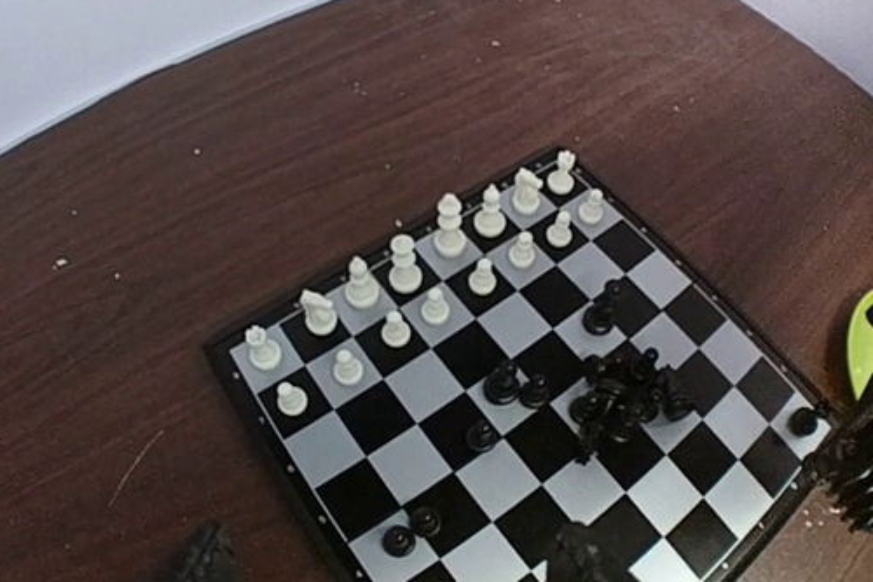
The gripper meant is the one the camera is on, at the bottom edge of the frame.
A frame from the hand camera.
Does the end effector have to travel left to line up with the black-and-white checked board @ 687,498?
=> No.
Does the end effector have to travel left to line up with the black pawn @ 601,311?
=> No.
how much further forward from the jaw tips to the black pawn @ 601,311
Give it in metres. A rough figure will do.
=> 0.22 metres ahead.
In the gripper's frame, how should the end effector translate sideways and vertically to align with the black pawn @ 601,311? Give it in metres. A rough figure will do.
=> Move 0.12 metres right and 0.08 metres down.
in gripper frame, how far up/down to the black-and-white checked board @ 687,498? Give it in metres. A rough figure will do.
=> Move the gripper 0.14 metres down.
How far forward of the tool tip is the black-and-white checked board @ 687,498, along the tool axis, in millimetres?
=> 122 millimetres from the fingertips.
